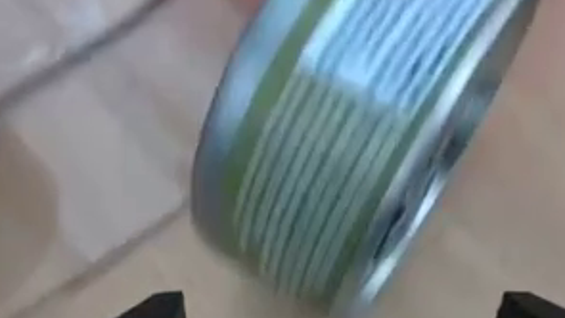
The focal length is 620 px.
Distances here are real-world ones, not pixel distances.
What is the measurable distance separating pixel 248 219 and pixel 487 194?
8.1 centimetres

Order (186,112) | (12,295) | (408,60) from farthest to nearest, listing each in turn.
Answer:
(186,112)
(12,295)
(408,60)

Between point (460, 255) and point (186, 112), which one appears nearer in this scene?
point (460, 255)

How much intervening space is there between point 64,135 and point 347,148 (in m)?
0.108

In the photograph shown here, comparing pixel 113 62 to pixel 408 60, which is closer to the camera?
pixel 408 60

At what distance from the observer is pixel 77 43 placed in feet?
0.671

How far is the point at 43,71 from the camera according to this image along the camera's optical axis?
0.200 metres

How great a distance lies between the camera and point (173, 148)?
18.4 centimetres

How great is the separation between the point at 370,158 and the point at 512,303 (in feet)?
0.112

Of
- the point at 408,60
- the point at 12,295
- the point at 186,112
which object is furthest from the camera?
the point at 186,112

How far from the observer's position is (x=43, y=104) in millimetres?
194

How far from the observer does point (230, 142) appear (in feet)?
0.396

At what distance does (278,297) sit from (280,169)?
0.057 m

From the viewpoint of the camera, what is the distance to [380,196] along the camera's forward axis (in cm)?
11.3

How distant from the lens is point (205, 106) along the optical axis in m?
0.190

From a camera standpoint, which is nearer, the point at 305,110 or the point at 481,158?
the point at 305,110

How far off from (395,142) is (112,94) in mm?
111

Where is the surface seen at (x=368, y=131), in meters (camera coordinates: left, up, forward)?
(-0.015, 0.005, 0.112)

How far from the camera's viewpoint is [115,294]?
16.3cm

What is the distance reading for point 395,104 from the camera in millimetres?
112

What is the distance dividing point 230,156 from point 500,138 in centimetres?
9.4

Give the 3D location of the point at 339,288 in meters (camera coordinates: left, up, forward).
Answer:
(-0.012, -0.026, 0.124)

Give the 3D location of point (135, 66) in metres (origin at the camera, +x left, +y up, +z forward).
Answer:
(0.046, 0.029, 0.199)
